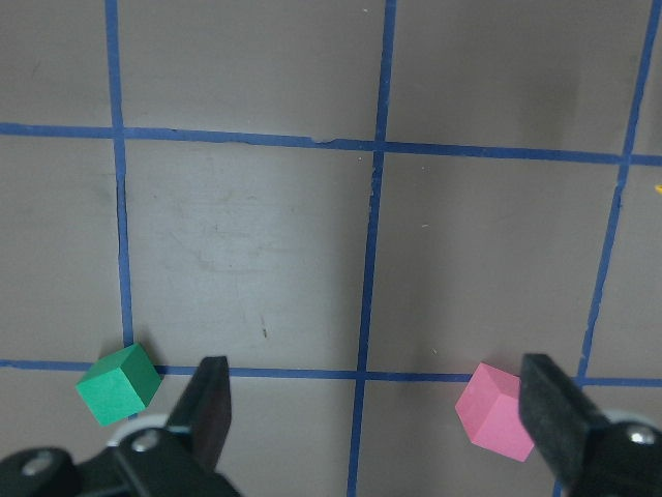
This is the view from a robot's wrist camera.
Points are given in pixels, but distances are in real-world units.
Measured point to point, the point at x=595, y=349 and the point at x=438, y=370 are 17.0 centimetres apart.
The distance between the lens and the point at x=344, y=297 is 48.4 centimetres.
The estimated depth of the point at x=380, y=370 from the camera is 50.7 centimetres.
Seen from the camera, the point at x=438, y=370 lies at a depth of 51.0 centimetres.
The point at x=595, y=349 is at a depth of 51.5 centimetres.
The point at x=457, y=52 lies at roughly 43.2 centimetres from the camera.
